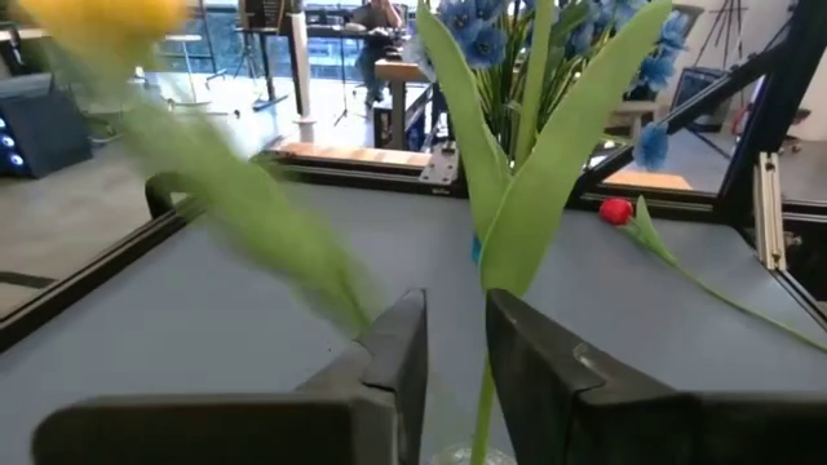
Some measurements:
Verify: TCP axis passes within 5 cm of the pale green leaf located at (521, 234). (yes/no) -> yes
